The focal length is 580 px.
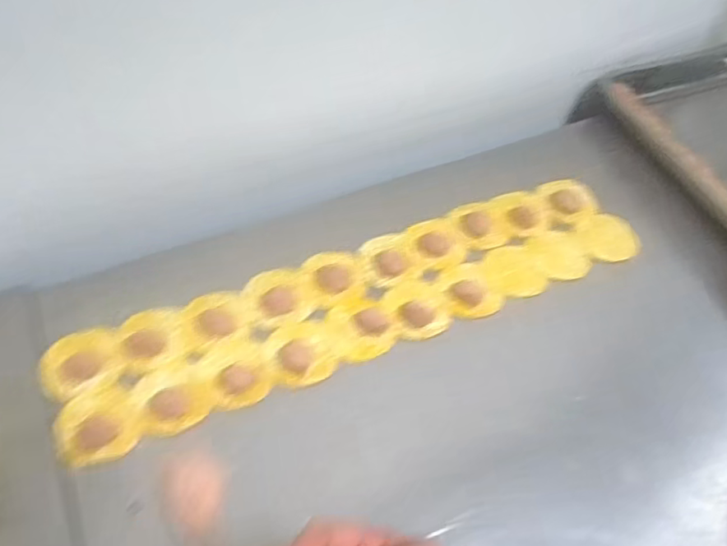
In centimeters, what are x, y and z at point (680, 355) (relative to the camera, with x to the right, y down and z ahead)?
(36.5, 9.5, 67.0)

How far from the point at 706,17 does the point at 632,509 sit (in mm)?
811

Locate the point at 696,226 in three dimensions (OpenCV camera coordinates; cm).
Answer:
(47.7, -6.6, 83.4)

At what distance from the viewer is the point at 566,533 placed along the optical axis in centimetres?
60.1

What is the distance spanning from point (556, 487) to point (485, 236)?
0.32 meters

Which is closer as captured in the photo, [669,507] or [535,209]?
[669,507]

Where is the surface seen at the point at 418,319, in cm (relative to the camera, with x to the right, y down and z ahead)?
(6.5, 5.5, 69.4)

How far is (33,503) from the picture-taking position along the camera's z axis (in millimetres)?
551

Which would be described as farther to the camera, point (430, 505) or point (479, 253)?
point (479, 253)

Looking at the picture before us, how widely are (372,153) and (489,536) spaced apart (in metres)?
0.67

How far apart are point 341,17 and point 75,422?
73.1 centimetres

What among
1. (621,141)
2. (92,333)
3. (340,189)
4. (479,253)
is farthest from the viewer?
(340,189)

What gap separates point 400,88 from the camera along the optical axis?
1.01 m

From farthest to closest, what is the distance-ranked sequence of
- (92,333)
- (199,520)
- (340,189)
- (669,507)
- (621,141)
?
(340,189)
(621,141)
(92,333)
(669,507)
(199,520)

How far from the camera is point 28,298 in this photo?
27.33 inches

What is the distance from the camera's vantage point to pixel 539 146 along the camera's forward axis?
1.01m

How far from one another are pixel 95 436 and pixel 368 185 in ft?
2.09

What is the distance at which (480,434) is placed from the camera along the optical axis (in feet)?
2.13

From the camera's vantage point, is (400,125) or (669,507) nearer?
(669,507)

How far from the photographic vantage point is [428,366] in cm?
67.1

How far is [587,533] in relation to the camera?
59.7cm

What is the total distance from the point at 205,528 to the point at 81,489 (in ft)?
1.17

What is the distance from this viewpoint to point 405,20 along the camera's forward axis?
964 mm
